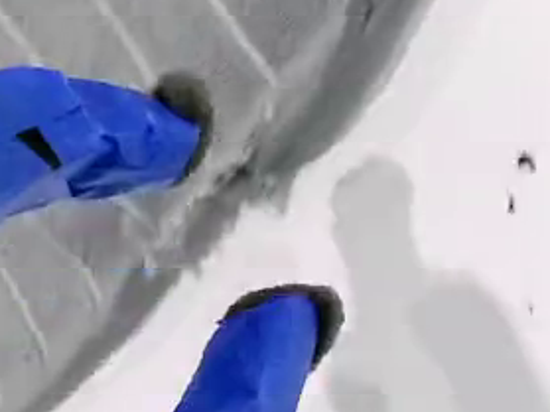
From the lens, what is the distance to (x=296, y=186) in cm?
18.8

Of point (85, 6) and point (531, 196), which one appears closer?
point (531, 196)

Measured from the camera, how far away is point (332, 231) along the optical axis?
18.3cm

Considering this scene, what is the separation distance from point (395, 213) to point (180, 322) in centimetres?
6.5

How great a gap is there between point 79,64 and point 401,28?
9.1cm

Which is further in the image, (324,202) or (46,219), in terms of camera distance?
(46,219)

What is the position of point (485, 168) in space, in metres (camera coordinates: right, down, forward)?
(0.039, -0.007, 0.161)

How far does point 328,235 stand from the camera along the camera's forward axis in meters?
0.184

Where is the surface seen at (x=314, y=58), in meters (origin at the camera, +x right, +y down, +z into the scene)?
(0.008, -0.030, 0.183)

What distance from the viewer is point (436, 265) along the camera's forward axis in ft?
0.554

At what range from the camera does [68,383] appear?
240 mm

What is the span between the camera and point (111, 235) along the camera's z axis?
8.90 inches

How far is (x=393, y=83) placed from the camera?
172mm

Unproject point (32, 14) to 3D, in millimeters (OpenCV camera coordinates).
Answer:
(-61, -49, 235)

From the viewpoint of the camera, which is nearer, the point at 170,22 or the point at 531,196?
the point at 531,196

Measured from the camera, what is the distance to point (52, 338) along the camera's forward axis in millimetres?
242

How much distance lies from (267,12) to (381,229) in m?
0.053

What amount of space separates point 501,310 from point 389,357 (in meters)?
0.027

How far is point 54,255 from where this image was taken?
23.9cm

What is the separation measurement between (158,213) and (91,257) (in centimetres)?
2.7
